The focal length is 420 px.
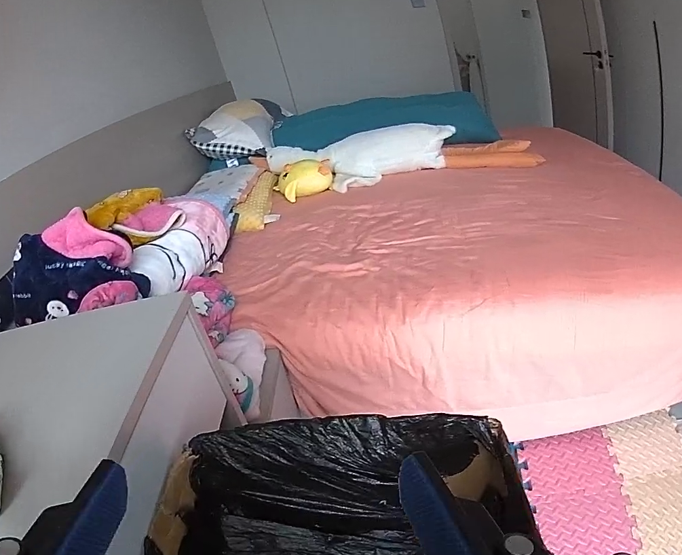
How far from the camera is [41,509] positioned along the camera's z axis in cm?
22.2

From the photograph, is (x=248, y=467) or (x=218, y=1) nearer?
(x=248, y=467)

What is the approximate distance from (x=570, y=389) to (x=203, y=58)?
8.221 ft

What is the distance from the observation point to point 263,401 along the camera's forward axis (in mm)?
735

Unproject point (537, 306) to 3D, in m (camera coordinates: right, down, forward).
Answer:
(0.430, 0.044, 0.837)

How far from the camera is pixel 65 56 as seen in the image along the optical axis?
92.6 centimetres

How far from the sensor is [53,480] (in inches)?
9.78

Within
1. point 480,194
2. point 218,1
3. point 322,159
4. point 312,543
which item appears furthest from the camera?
point 218,1

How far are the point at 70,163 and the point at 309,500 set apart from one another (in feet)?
3.38

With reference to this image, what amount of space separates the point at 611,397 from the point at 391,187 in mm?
988

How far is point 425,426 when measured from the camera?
35.7 cm

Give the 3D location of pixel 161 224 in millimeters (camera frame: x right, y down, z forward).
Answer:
(-414, -136, 914)

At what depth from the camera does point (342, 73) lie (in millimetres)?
2733

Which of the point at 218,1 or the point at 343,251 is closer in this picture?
the point at 343,251

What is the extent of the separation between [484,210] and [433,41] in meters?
2.12

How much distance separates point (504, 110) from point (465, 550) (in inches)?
171.89

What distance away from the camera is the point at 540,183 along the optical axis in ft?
4.32

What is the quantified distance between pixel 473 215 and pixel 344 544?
0.98m

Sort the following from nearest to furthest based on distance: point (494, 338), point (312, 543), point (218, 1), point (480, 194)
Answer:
point (312, 543) → point (494, 338) → point (480, 194) → point (218, 1)

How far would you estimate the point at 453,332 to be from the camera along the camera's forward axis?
853 mm

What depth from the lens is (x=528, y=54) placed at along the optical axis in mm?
3405

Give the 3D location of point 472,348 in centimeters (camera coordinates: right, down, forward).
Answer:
(28.7, 14.1, 85.8)

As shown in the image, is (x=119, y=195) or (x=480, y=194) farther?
(x=480, y=194)
